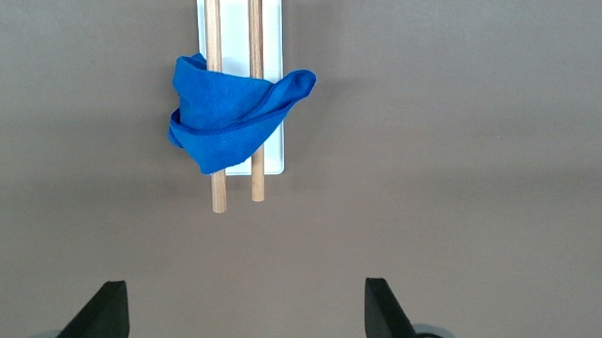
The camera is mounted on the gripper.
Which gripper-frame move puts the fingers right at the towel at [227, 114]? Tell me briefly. Estimate: 3.6 centimeters left, 6.2 centimeters up and 24.5 centimeters forward.
